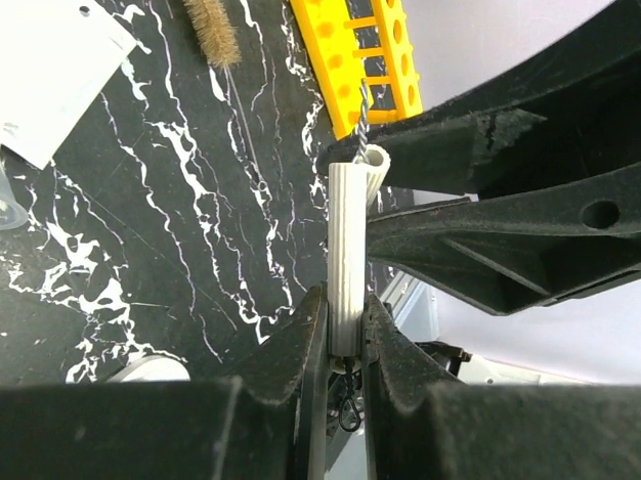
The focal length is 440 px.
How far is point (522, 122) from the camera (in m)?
0.146
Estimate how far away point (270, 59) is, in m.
0.394
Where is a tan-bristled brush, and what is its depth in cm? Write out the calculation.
Pixel: (216, 34)
Opposite edges: (195, 30), (228, 18)
Apparent size = √((228 − 195)² + (30 − 18)²) = 35 px
Actual size ≈ 2.5 cm
Depth = focal length × actual size / apparent size = 440 × 2.5 / 35 = 31.4 cm
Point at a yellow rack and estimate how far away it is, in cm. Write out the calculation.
Pixel: (328, 27)
Opposite edges: (312, 64), (407, 34)
Apparent size = √((407 − 312)² + (64 − 34)²) = 100 px
Actual size ≈ 9.8 cm
Depth = focal length × actual size / apparent size = 440 × 9.8 / 100 = 43.1 cm
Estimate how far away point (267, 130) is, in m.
0.400
